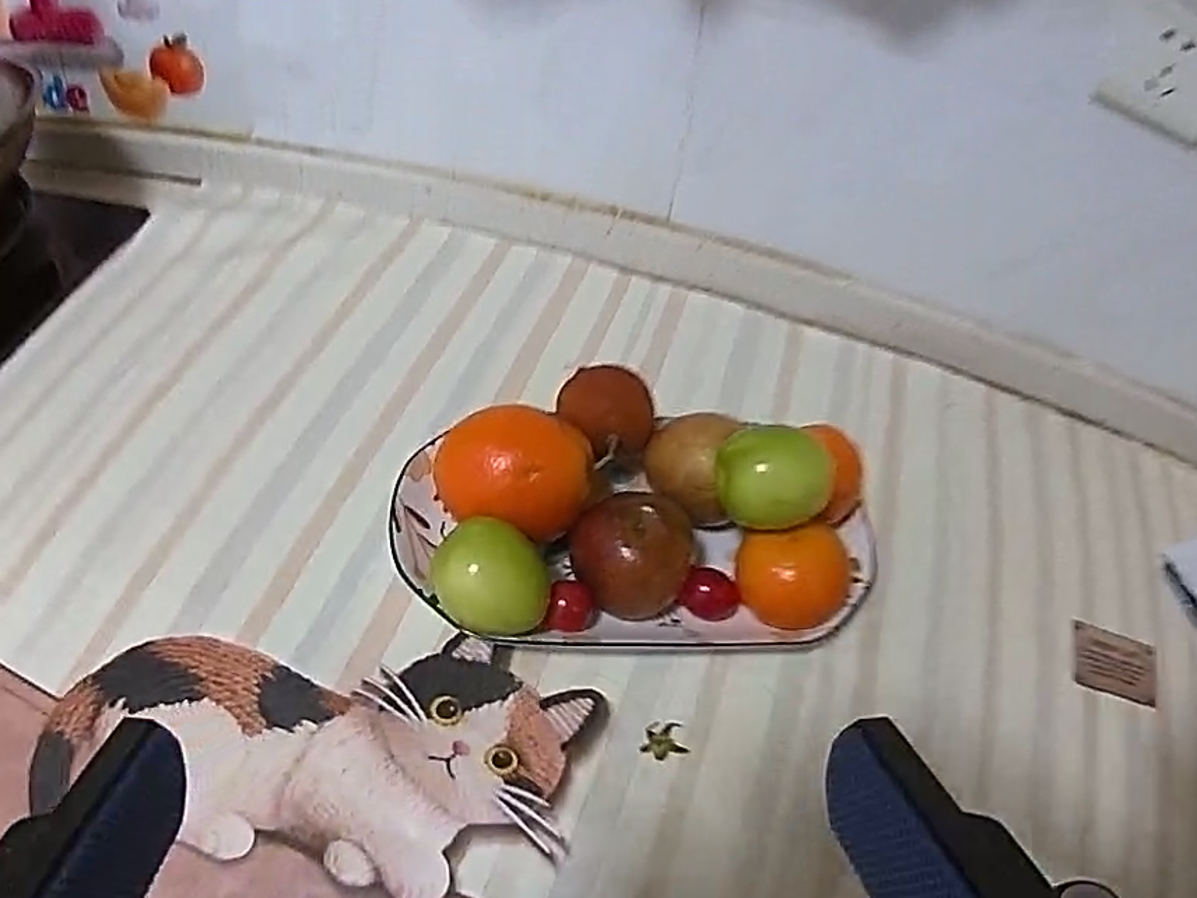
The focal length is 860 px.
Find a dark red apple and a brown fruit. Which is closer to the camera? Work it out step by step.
Dark red apple: pixel (632, 556), depth ≈ 41.8 cm
Brown fruit: pixel (604, 404), depth ≈ 46.9 cm
Comparison: 41.8 < 46.9
Closer: dark red apple
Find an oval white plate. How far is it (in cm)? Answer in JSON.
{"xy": [856, 579], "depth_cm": 45.3}
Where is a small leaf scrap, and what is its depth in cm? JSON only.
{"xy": [660, 740], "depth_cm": 41.6}
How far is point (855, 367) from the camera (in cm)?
60.1
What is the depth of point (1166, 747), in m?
0.404
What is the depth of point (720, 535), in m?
0.490
